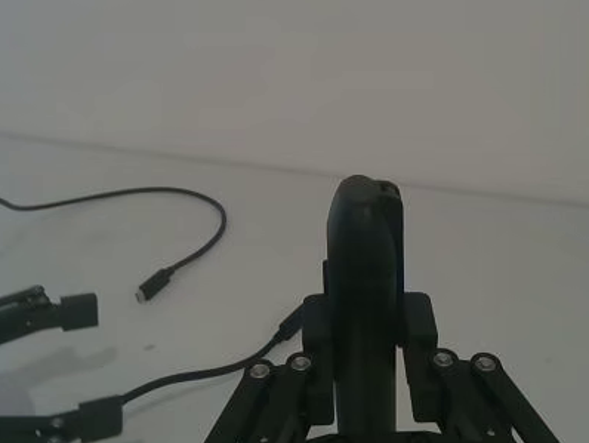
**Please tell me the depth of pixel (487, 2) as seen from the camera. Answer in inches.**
~24.0 inches

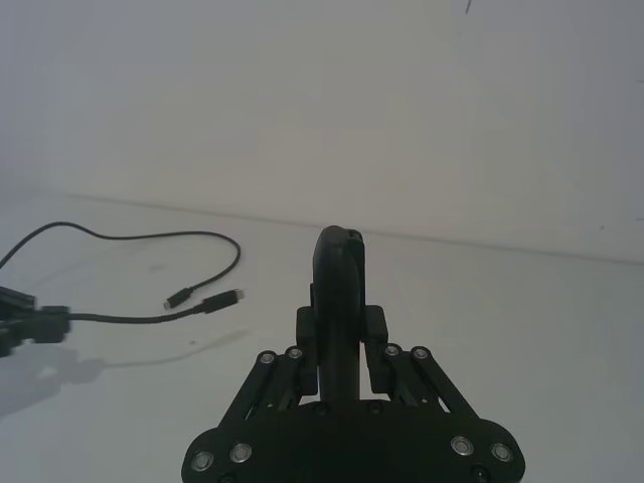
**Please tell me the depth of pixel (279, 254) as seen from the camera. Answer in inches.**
~26.5 inches

